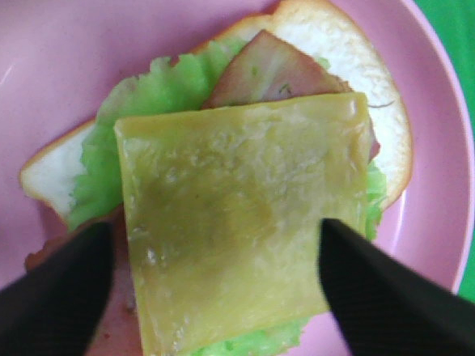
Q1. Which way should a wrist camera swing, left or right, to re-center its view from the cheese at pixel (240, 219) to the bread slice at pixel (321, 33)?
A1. right

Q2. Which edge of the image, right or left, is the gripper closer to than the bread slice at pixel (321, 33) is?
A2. left

